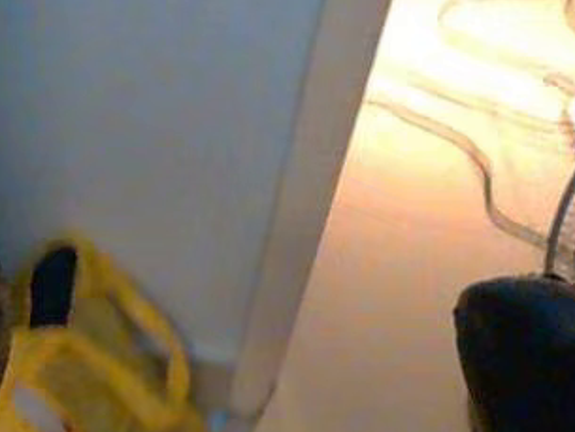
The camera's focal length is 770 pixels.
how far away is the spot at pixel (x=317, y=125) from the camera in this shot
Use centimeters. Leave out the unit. 63.4
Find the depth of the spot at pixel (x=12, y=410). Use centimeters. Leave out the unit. 55.2
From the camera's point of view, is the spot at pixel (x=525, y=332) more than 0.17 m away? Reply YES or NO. NO
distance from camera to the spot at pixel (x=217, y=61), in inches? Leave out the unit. 23.6
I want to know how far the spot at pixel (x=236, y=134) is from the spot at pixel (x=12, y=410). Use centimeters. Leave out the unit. 28.2
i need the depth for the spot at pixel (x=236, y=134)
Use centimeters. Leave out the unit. 64.2
